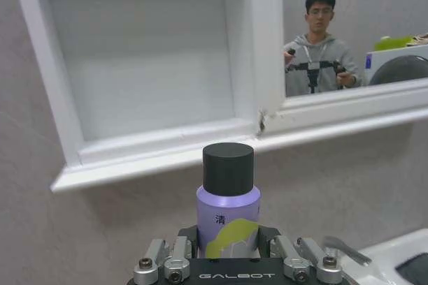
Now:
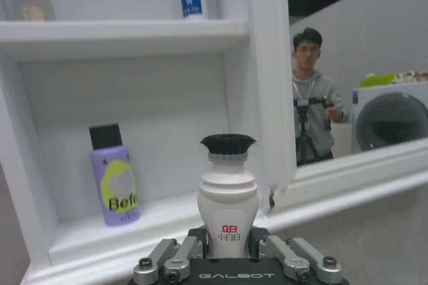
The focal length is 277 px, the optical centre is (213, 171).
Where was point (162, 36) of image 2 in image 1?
out of view
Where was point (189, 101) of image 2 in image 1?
[195, 39]
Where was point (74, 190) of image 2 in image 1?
[96, 113]
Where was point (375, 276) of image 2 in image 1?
[363, 215]
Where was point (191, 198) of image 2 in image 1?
[195, 125]
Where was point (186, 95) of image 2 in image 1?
[192, 33]
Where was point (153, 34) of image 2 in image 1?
out of view
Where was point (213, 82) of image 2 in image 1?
[217, 22]
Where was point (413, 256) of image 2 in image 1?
[401, 200]
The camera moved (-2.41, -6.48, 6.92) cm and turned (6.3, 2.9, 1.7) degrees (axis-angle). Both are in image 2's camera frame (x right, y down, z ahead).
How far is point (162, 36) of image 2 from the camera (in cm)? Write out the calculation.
Same point in image 1: out of view, so can't triangulate
Depth ~ 29.6 cm
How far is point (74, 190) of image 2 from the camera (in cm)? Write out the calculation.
Same point in image 1: (96, 113)
Lens distortion: small
Corrected for the turn = (96, 113) rotated by (-6.3, -2.9, -1.7) degrees = (80, 147)
Parallax in y = 147 - 190 = -43 px
Pixels from centre = 147 - 171 = -24 px
Depth = (focal length * move down - pixels from centre * move ahead) / parallax = (277 * (-6.48) - (-24) * 6.92) / (-43) = (-1794.96 - (-166.08)) / (-43) = -1628.88 / (-43) = 37.9 cm
